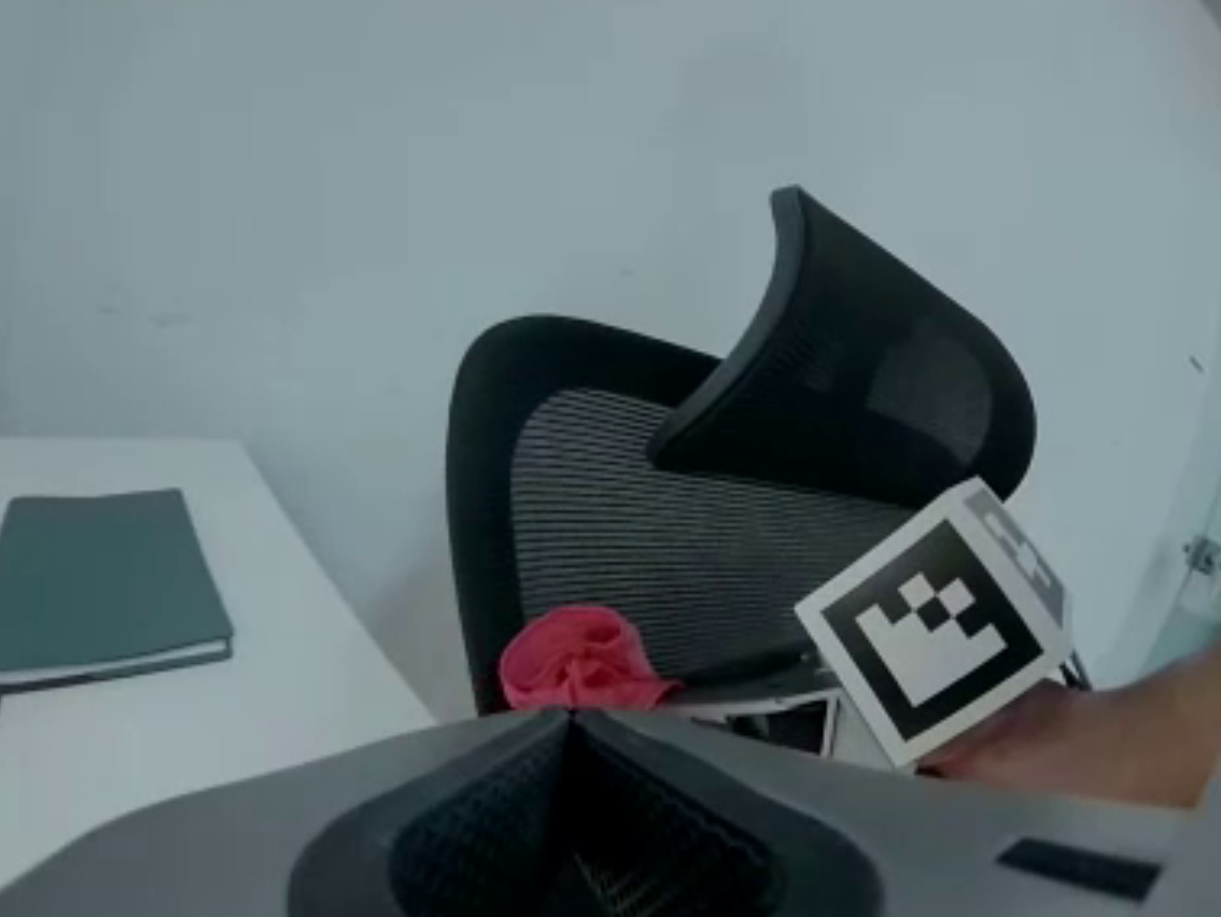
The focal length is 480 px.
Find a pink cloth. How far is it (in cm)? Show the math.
Location: (579, 657)
Opposite edges: (502, 658), (647, 658)
Apparent size = 647 - 502 = 145 px
Actual size ≈ 7.5 cm
Depth = focal length · actual size / apparent size = 480 · 7.5 / 145 = 24.8 cm
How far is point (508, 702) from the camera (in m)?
0.230
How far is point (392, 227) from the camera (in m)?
0.543
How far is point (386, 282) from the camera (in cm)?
55.9
